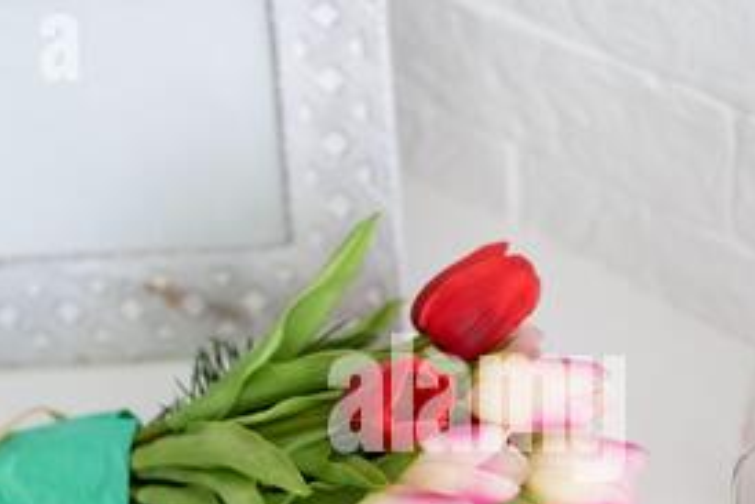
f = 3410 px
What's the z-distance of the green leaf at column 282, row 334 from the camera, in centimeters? The depth is 116.4 cm.
